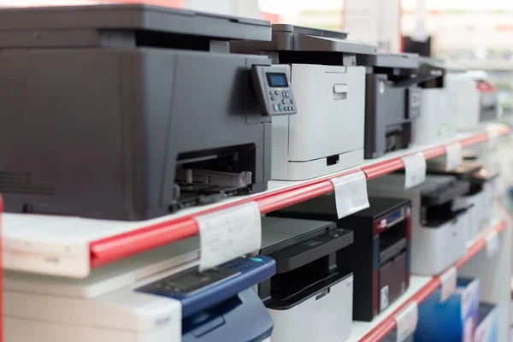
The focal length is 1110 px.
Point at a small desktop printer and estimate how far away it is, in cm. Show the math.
Location: (315, 101)
Endpoints: (310, 29), (322, 174)
Size in the image = √((322 - 310)² + (174 - 29)²) = 145 px
Actual size ≈ 32.0 cm
Depth = focal length × actual size / size in the image = 1110 × 32.0 / 145 = 245.0 cm
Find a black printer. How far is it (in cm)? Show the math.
Location: (369, 249)
Endpoints: (332, 194), (398, 297)
Size in the image = √((398 - 332)² + (297 - 194)²) = 122 px
Actual size ≈ 31.3 cm
Depth = focal length × actual size / size in the image = 1110 × 31.3 / 122 = 284.8 cm
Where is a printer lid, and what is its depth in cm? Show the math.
Location: (109, 273)
Endpoints: (5, 290), (198, 254)
Size in the image = √((198 - 5)² + (290 - 254)²) = 196 px
Actual size ≈ 32.0 cm
Depth = focal length × actual size / size in the image = 1110 × 32.0 / 196 = 181.2 cm
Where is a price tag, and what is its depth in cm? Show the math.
Location: (228, 234)
Endpoints: (199, 257), (259, 211)
Size in the image = √((259 - 199)² + (257 - 211)²) = 76 px
Actual size ≈ 12.9 cm
Depth = focal length × actual size / size in the image = 1110 × 12.9 / 76 = 188.4 cm
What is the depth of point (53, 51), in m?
1.806
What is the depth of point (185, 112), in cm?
187.6
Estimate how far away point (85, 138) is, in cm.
179.1
